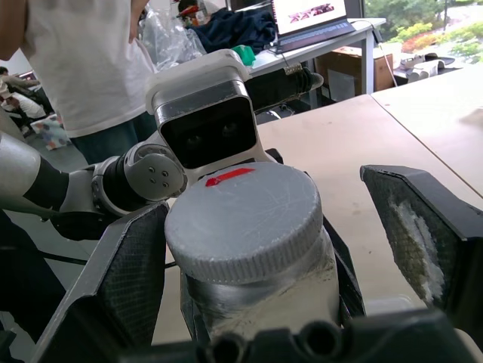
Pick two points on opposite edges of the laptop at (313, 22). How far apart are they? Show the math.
Physical span ≈ 30.6 cm
Edge pixels: (277, 26), (347, 20)
Apparent span = sqrt((347 - 277)^2 + (26 - 20)^2) = 70 px
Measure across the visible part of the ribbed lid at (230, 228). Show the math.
Physical span ≈ 4.2 cm
Edge pixels: (170, 249), (319, 199)
Apparent span = sqrt((319 - 170)^2 + (249 - 199)^2) = 157 px
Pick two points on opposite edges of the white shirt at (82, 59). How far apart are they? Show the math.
Physical span ≈ 33.5 cm
Edge pixels: (37, 75), (136, 40)
Apparent span = sqrt((136 - 37)^2 + (75 - 40)^2) = 105 px
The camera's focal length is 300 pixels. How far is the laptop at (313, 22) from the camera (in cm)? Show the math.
Distance = focal length * physical span / apparent span = 300 * 30.6 / 70 = 131.1 cm
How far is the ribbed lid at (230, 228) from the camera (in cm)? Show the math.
Distance = focal length * physical span / apparent span = 300 * 4.2 / 157 = 8.0 cm
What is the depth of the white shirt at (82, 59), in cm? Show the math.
Distance = focal length * physical span / apparent span = 300 * 33.5 / 105 = 95.7 cm
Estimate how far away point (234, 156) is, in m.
0.144
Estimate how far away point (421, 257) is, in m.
0.070
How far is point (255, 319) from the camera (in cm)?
7.7
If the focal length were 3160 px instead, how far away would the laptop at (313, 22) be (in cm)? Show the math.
Distance = focal length * physical span / apparent span = 3160 * 30.6 / 70 = 1381.4 cm
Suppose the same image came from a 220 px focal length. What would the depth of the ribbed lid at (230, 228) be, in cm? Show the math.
Distance = focal length * physical span / apparent span = 220 * 4.2 / 157 = 5.9 cm
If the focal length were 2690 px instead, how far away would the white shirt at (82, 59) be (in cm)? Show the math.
Distance = focal length * physical span / apparent span = 2690 * 33.5 / 105 = 858.2 cm
